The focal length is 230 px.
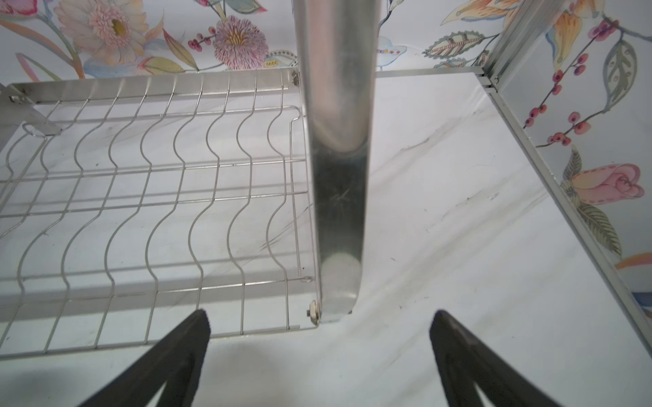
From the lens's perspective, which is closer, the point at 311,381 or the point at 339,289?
the point at 339,289

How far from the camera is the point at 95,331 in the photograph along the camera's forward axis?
0.22 m

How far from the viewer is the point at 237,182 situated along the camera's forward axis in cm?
28.6

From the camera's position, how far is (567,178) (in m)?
0.34

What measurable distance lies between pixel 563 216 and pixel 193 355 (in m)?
0.39

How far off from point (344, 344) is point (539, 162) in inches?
16.28

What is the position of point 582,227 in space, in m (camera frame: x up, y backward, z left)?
(-0.046, -0.321, -0.375)

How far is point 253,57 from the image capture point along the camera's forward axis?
406 mm

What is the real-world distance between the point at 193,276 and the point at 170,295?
1.01 inches

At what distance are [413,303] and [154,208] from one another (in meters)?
0.31

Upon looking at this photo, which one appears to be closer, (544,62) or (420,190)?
(420,190)

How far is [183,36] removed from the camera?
371 millimetres

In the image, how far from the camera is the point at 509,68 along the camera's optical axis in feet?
1.34

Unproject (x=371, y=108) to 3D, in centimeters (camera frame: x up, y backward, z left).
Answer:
(2.4, -6.9, -1.6)

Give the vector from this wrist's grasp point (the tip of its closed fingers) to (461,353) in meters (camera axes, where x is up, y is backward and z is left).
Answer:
(0.000, 0.019, -0.049)

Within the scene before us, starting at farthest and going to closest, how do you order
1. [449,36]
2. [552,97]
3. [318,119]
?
1. [449,36]
2. [552,97]
3. [318,119]

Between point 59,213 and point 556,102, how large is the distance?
69.4 centimetres

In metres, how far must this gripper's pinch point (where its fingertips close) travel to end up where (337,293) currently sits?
0.02

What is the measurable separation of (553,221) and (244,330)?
36.7 centimetres

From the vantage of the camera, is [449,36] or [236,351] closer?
[236,351]

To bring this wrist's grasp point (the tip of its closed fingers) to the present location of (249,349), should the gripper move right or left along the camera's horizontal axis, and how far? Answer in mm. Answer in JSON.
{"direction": "left", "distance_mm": 63}

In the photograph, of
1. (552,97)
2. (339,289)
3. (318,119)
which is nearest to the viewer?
(318,119)

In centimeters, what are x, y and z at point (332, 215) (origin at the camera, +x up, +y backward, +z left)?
(-0.8, -8.4, -0.5)

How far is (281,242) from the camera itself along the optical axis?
0.844ft

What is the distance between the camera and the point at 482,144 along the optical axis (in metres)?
0.33

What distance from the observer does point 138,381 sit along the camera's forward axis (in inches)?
2.38

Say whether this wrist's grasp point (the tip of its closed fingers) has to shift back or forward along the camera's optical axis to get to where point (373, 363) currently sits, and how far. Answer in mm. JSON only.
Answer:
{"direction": "forward", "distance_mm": 113}
